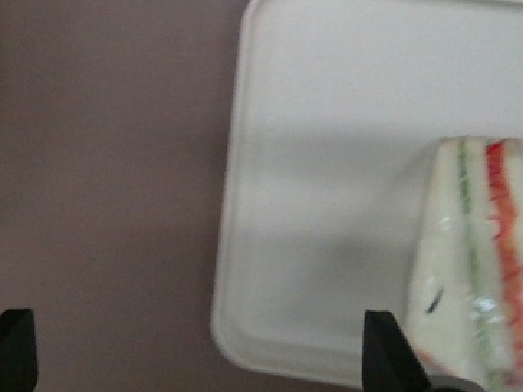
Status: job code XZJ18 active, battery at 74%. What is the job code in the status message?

The job code is XZJ18.

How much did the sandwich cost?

I can't tell the sandwich's price from this photo.

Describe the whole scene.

A white tray with rounded corners lies on a plain brownish surface. On the right side of the tray is what looks like a wrapped sandwich with green and red layers, partly cut off by the edge of the photo. Dark gripper fingers show along the bottom.

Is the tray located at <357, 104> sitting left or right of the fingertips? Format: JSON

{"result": "right"}

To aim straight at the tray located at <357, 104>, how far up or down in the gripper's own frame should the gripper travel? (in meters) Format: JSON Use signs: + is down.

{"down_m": -0.043}

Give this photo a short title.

Wrapped sandwich on white tray

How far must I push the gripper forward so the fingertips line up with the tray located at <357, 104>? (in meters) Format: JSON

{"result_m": 0.194}

